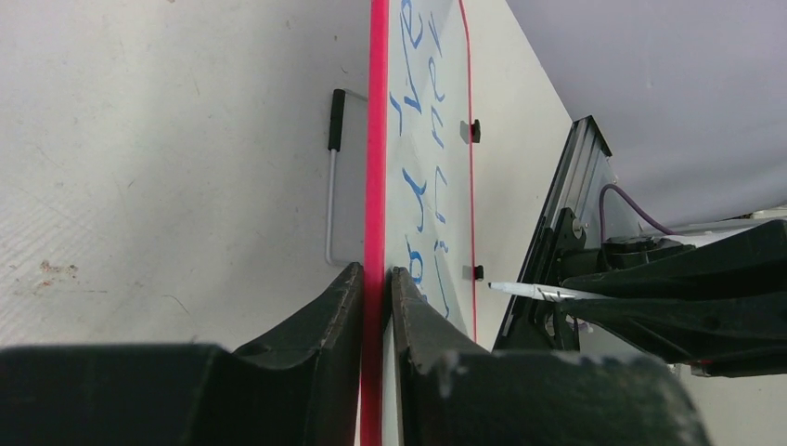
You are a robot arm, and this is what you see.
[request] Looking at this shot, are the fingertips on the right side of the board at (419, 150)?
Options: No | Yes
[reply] No
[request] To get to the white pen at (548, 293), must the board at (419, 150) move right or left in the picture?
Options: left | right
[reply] right
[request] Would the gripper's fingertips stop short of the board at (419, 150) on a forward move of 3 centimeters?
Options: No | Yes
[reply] Yes
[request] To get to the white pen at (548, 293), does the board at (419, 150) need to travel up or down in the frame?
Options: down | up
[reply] down
